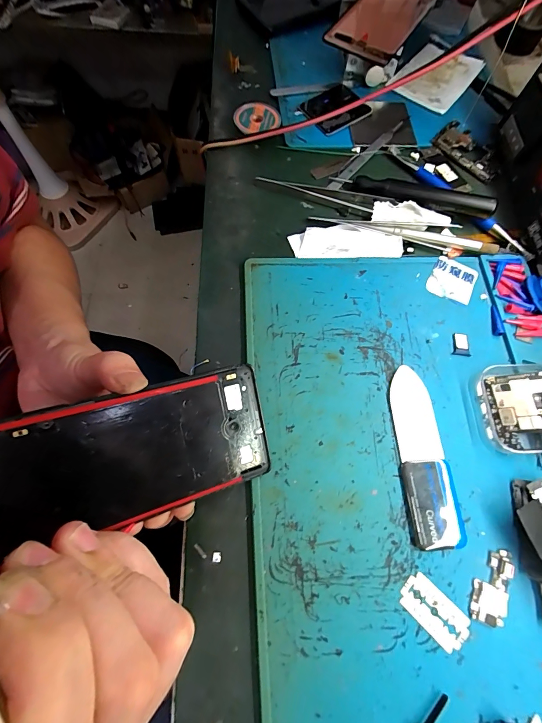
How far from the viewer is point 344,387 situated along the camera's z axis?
0.817 ft

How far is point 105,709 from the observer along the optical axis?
8.4cm

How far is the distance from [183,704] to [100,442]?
0.490ft

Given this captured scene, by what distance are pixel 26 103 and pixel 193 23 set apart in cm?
67.7

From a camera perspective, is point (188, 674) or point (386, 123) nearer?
point (188, 674)

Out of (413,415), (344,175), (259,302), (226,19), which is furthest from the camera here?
(226,19)

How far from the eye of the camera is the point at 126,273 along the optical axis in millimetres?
1134

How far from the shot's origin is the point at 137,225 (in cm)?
119.5

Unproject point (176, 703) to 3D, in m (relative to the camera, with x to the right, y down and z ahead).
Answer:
(-0.051, 0.185, 0.180)

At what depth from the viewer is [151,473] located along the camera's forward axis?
18.9 cm

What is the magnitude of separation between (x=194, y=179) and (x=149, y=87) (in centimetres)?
42.6

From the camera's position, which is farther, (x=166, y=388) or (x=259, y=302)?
(x=259, y=302)

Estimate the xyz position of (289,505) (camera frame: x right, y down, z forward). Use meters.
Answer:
(0.012, 0.094, 0.218)

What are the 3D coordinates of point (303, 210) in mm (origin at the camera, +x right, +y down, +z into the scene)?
(30, -140, 309)

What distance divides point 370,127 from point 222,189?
171 millimetres

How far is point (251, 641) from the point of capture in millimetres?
193

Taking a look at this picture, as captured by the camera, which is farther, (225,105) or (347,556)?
(225,105)

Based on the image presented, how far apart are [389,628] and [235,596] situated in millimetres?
93

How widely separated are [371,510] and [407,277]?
0.190 meters

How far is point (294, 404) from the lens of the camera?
0.792ft

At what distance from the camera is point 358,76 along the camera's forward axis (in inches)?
14.34

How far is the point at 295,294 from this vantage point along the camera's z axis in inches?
10.75

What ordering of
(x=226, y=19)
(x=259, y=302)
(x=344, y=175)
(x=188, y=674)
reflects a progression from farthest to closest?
1. (x=226, y=19)
2. (x=344, y=175)
3. (x=259, y=302)
4. (x=188, y=674)
